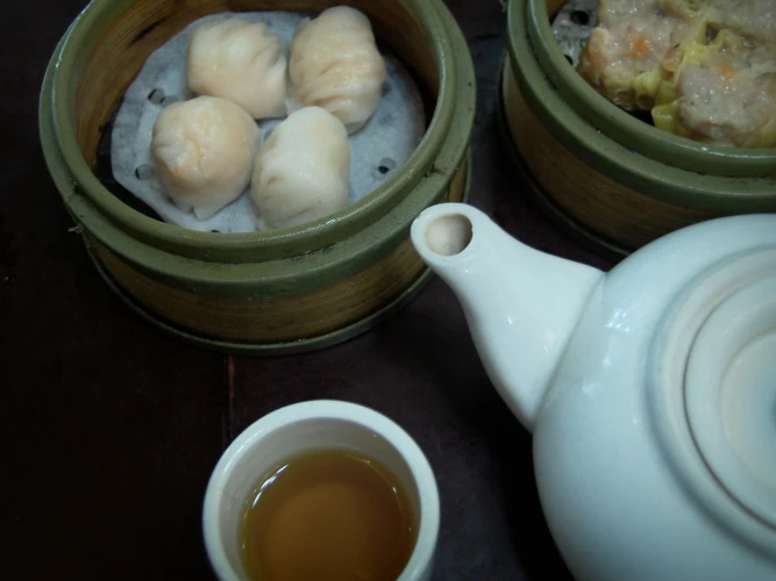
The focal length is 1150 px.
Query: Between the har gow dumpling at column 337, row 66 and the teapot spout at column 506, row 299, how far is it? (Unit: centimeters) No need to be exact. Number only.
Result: 13
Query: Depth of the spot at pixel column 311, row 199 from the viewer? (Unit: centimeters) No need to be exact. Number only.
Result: 38
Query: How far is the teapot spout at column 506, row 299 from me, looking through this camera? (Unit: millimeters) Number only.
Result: 312
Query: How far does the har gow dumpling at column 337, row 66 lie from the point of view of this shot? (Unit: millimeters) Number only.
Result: 407
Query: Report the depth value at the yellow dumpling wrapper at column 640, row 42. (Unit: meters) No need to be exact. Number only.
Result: 0.39
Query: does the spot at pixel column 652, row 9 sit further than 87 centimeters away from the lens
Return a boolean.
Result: false
